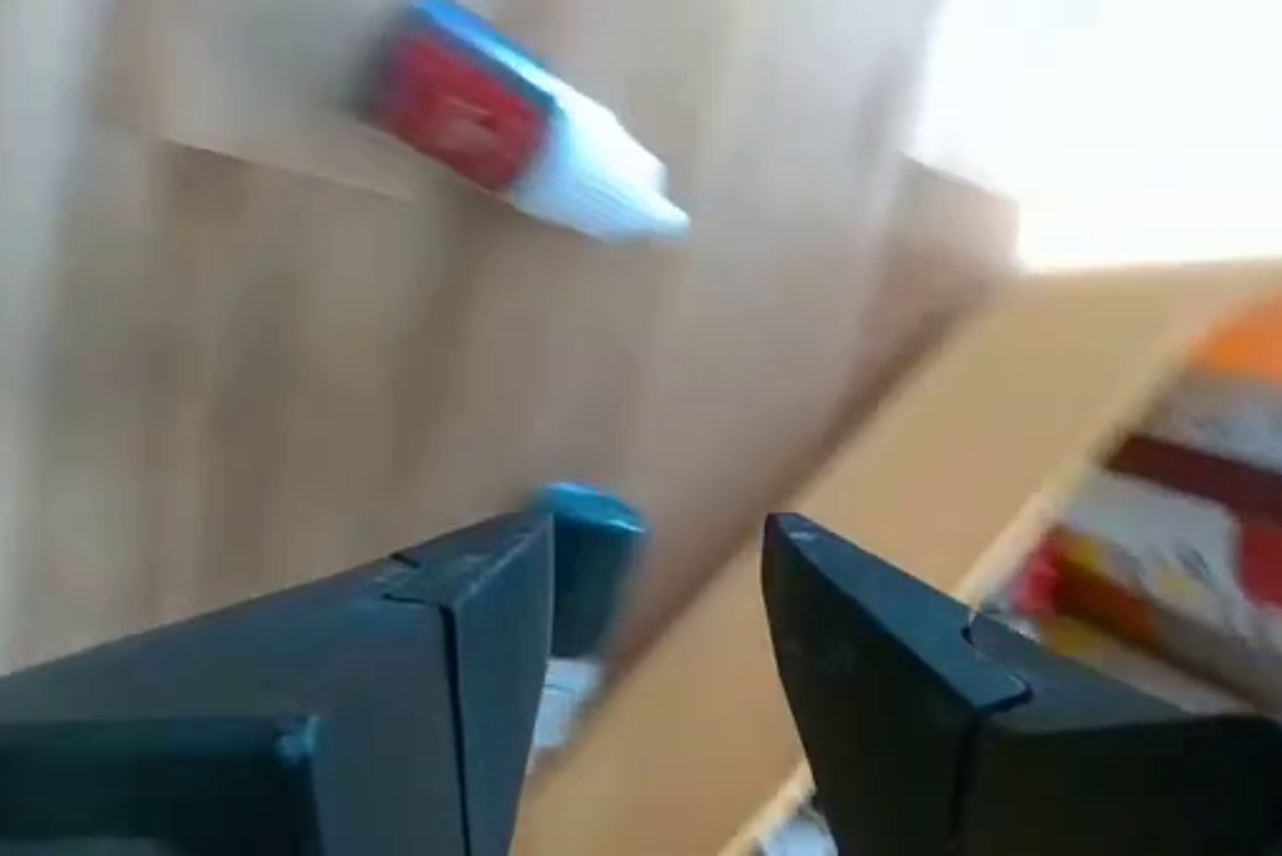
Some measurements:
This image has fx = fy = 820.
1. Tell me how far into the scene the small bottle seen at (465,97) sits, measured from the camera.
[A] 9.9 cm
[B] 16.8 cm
[A]
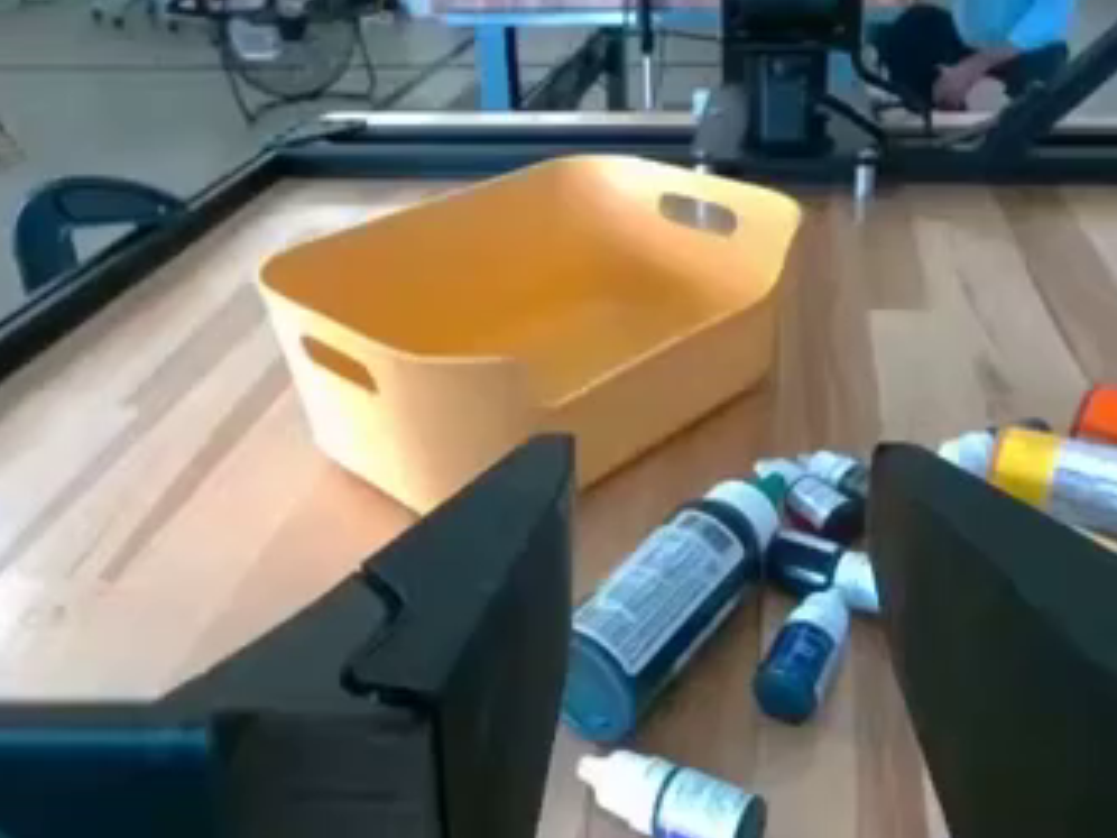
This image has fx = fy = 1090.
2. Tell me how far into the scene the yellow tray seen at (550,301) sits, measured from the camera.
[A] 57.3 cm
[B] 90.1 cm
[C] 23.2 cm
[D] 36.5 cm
[A]
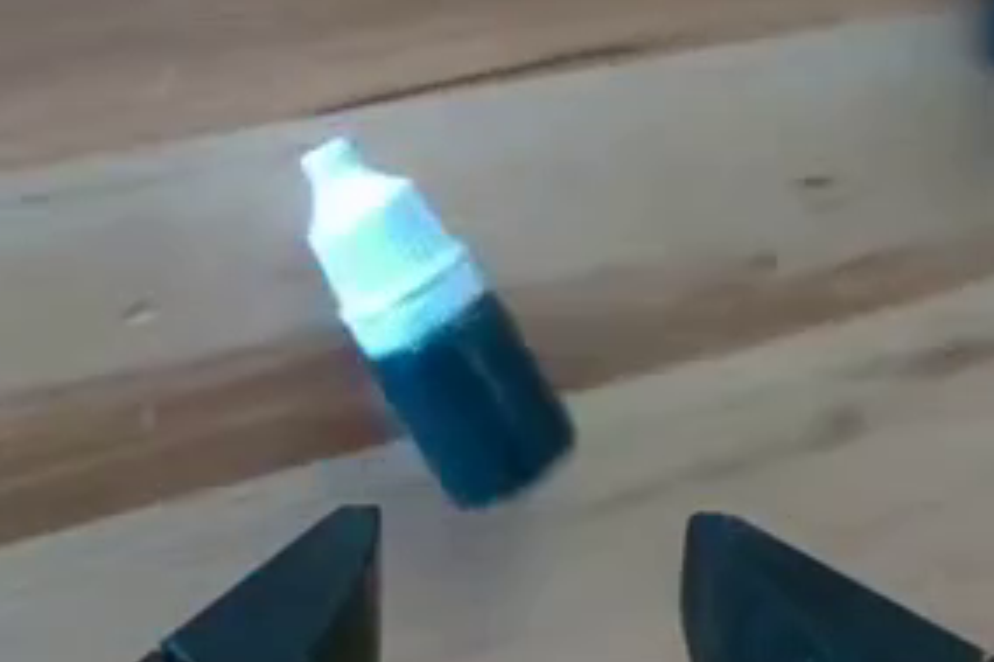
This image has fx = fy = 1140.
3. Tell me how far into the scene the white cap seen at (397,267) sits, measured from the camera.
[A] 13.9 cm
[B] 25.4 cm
[A]
